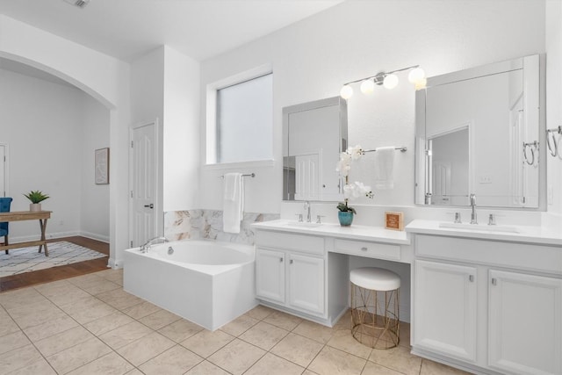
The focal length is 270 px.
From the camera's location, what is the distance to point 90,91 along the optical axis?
3.55 metres

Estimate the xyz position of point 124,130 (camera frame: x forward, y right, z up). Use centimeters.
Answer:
(382, -222, 81)

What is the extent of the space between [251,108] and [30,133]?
487cm

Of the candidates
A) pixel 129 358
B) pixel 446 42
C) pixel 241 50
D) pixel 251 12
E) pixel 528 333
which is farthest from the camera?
pixel 241 50

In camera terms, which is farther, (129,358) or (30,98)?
(30,98)

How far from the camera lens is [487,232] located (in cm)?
151

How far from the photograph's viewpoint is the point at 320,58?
2682 millimetres

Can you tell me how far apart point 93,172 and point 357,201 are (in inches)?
226

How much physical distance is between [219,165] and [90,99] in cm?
439

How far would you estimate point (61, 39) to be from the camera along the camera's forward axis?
10.6 ft

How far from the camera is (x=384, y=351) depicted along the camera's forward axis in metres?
1.83

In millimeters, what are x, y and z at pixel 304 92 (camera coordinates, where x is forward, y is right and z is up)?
(2791, 241, 983)

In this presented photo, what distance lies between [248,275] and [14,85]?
601cm

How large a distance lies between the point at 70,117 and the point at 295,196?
229 inches

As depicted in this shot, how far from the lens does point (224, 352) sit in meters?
1.82

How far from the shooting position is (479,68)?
195cm

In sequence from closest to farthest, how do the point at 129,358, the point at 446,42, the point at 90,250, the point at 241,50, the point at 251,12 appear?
the point at 129,358 → the point at 446,42 → the point at 251,12 → the point at 241,50 → the point at 90,250

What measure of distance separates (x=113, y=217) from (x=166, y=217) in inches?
39.3

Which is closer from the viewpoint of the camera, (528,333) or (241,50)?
(528,333)

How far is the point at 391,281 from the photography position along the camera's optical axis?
1870mm

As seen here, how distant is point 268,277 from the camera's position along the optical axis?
240cm

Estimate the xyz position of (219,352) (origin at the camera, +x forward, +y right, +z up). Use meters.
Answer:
(1.82, -0.42, -1.11)

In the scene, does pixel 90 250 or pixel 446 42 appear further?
pixel 90 250
